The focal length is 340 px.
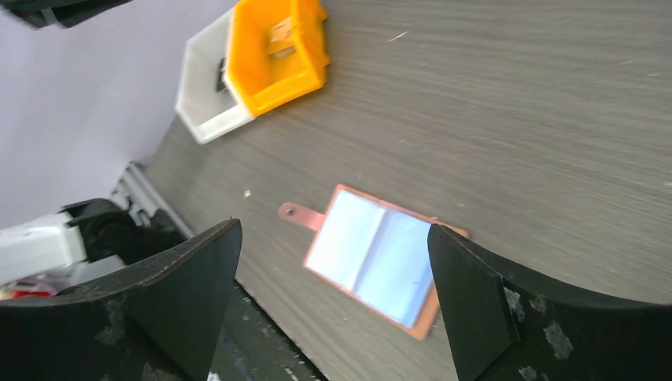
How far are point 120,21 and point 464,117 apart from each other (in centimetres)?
62.7

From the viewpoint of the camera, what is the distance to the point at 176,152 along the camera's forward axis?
0.645 metres

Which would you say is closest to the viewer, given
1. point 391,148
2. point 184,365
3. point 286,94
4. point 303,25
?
point 184,365

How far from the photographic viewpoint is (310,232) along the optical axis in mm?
406

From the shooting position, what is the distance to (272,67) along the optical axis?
21.15 inches

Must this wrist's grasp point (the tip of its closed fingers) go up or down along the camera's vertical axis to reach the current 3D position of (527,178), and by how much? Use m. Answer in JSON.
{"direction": "up", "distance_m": 0.028}

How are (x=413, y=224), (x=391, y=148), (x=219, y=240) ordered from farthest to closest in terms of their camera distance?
(x=391, y=148) → (x=413, y=224) → (x=219, y=240)

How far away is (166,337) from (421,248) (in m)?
0.261

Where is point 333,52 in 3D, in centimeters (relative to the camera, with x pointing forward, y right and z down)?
(48.3, -0.7, -19.6)

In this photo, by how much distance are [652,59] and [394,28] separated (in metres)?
0.263

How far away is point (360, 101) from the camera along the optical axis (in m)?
0.428

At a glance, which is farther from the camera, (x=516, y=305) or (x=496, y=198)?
(x=496, y=198)

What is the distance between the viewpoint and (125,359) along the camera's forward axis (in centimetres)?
7.1

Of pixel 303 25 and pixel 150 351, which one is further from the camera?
pixel 303 25

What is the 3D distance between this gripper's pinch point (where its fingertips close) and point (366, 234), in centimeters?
20.9

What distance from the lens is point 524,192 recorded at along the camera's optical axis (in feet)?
0.961

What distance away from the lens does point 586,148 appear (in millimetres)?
277

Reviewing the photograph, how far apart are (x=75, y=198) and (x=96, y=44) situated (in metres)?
0.312

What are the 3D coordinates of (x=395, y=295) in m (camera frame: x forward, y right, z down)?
(0.318, 0.053, 0.096)

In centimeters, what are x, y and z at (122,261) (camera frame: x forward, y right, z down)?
(46.1, -29.3, 9.4)

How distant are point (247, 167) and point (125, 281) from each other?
0.443m

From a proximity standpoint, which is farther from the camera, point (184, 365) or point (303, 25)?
point (303, 25)

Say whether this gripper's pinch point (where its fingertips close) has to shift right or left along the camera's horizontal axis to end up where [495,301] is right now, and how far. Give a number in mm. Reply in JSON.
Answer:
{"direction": "right", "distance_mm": 43}

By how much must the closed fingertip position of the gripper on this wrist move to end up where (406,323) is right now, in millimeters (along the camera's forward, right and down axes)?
(156, 64, 101)

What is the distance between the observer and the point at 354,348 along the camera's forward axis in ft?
1.100

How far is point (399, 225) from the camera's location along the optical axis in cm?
33.7

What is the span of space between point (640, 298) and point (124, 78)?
2.629 ft
